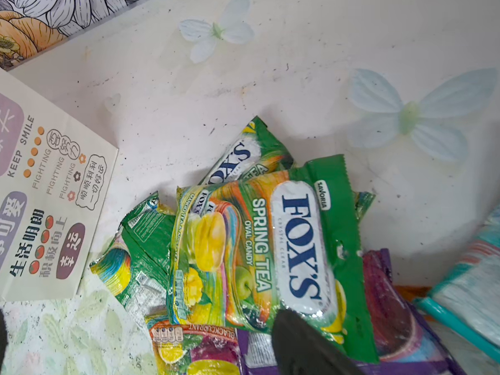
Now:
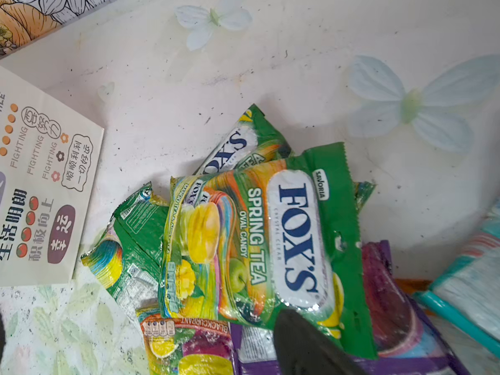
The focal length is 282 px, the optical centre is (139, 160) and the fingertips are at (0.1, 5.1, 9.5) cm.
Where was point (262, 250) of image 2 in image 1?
[267, 258]
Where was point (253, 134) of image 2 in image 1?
[257, 146]
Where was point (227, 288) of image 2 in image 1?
[233, 296]
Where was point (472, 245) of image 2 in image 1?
[469, 253]
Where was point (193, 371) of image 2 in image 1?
out of view
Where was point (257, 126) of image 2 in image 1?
[260, 138]
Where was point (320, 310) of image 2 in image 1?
[324, 316]
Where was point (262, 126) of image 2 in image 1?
[265, 138]
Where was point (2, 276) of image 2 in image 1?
[13, 291]
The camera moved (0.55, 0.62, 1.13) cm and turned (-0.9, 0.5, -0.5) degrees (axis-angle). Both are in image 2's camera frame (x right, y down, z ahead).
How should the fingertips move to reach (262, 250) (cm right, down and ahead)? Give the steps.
Match in image 1: (267, 258)
Lens distortion: small
Corrected for the turn = (267, 258) rotated by (0.9, -0.5, 0.5) degrees = (263, 254)
Shift in y = 254 − 250 = 4 px, too small to triangulate
Depth ≈ 21.8 cm
Right of the camera ≈ 9.5 cm
Down from the camera ≈ 6.4 cm
Offset = (right, down, depth) − fingertips = (9.5, 6.4, 21.8) − (0.1, 5.1, 9.5) = (9.4, 1.3, 12.3) cm
Between the fingers? no
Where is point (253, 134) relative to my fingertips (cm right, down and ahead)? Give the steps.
Match in image 1: (257, 146)
Lens distortion: small
Corrected for the turn = (257, 146) rotated by (0.9, -0.5, 0.5) degrees = (254, 143)
Shift in y = 143 − 134 = 9 px, too small to triangulate
Depth ≈ 28.5 cm
Right of the camera = (x − centre x) × depth ÷ focal length = (253 − 139) × 28.5 ÷ 282 = 11.5 cm
Down from the camera = (y − centre y) × depth ÷ focal length = (134 − 160) × 28.5 ÷ 282 = -2.6 cm
Offset = (right, down, depth) − fingertips = (11.5, -2.6, 28.5) − (0.1, 5.1, 9.5) = (11.4, -7.7, 19.0) cm
Between the fingers? no
